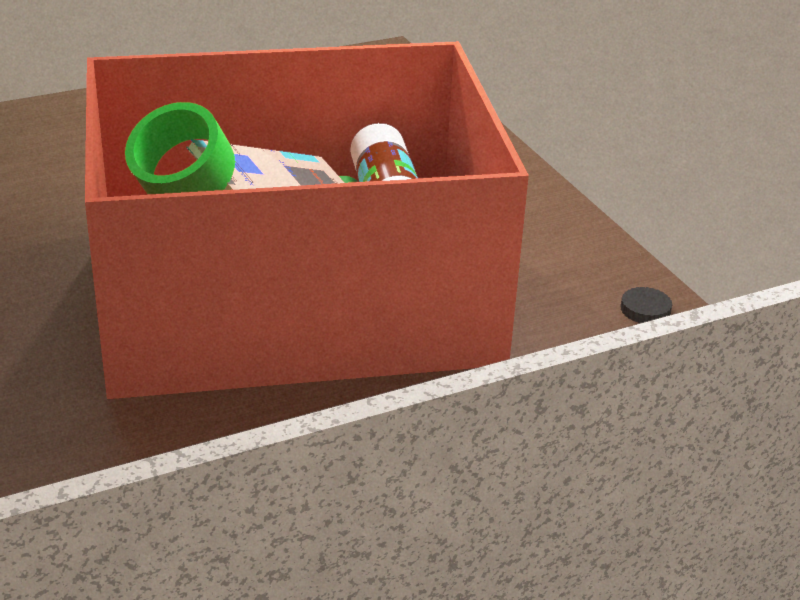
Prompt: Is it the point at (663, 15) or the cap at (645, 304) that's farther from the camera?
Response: the point at (663, 15)

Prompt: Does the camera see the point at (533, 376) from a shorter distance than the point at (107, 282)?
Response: yes

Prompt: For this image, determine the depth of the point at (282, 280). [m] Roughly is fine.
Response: around 1.3 m

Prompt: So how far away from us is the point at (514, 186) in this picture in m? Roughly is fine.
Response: around 1.3 m

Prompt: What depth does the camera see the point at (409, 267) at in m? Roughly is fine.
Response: around 1.3 m

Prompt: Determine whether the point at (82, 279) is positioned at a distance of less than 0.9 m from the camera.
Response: no

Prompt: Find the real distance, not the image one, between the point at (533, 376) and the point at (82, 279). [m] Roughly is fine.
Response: around 0.6 m

